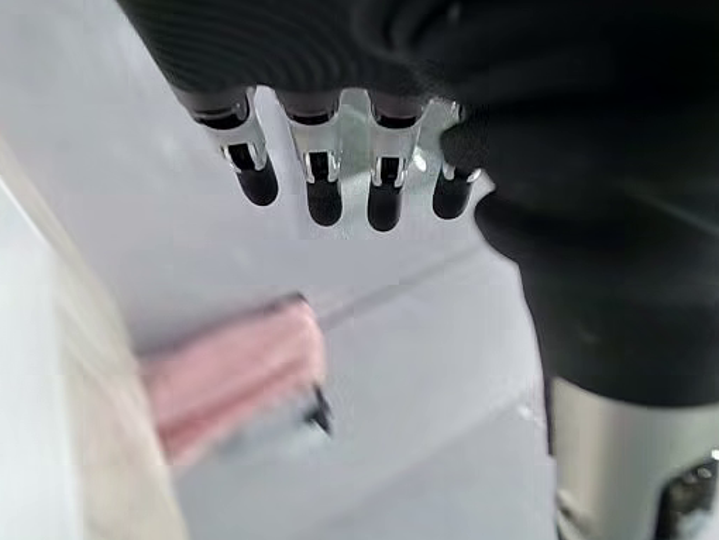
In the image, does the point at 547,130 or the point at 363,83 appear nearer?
the point at 547,130

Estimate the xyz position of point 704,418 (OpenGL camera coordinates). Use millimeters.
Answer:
(50, -21, -63)

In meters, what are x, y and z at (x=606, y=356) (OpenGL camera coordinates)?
(0.035, -0.012, -0.063)

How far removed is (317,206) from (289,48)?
0.364 ft

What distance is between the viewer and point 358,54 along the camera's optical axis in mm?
71

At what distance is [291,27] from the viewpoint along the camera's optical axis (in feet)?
0.22

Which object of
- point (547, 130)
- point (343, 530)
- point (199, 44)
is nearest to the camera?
point (547, 130)

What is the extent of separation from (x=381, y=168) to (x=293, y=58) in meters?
0.09

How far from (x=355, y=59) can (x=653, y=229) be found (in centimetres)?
4.9

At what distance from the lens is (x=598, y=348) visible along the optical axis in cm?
6.3

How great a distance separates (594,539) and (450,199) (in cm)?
11.3

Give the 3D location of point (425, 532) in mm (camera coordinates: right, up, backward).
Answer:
(185, -743, -1229)

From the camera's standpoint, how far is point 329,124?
0.13m

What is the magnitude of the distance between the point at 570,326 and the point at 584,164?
0.03 m

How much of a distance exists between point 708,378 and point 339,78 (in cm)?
7.2

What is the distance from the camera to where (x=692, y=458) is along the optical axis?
0.07 metres

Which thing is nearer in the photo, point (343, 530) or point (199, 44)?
point (199, 44)

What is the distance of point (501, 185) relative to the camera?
0.205 ft

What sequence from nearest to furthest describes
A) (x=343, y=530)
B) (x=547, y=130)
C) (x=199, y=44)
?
(x=547, y=130) → (x=199, y=44) → (x=343, y=530)

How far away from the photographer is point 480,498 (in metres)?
1.27

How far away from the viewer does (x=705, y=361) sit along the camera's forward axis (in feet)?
0.19

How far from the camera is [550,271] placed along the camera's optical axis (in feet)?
0.20

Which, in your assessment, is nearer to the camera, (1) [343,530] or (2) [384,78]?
(2) [384,78]
